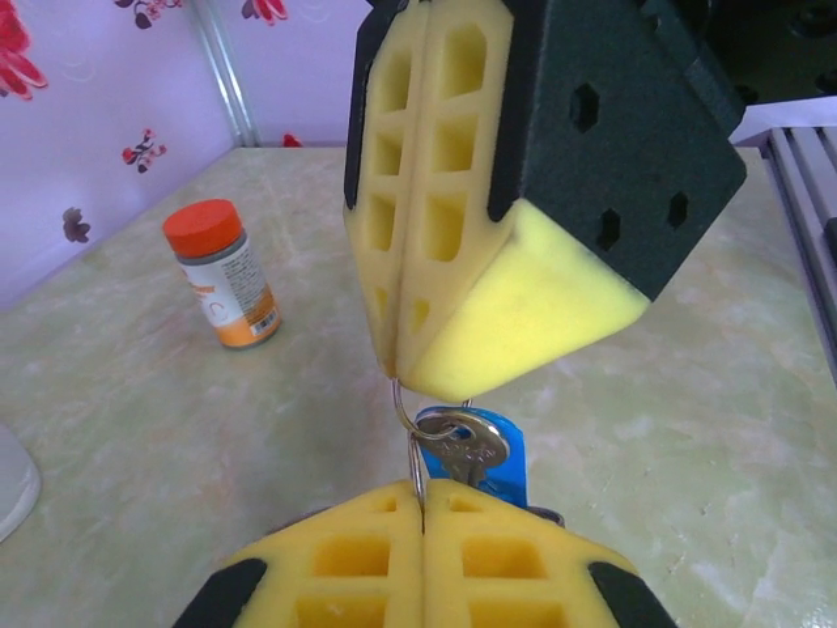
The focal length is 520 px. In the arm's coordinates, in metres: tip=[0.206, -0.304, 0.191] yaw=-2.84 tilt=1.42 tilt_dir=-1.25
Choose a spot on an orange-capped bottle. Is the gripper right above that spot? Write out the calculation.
Orange-capped bottle: at (204, 232)
Spot straight below the gripper: (424, 474)
Gap right in the picture ≈ -0.163 m
Gap up in the picture ≈ 0.251 m
Picture right, in the arm's axes = (cos(yaw), sin(yaw)) = (cos(-2.84), sin(-2.84)) = (-0.955, -0.297)
Picture up, in the arm's axes = (-sin(yaw), cos(yaw)) = (0.297, -0.955)
Move = gap right × picture right + gap up × picture up = -0.163 × (-0.955, -0.297) + 0.251 × (0.297, -0.955) = (0.230, -0.191) m
Target = tip + move = (0.206, -0.304) + (0.230, -0.191) = (0.436, -0.495) m
Length of the move = √(0.230² + (-0.191)²) = 0.299 m
Lined up (within 0.02 m)? 0.299 ≥ 0.02, so no
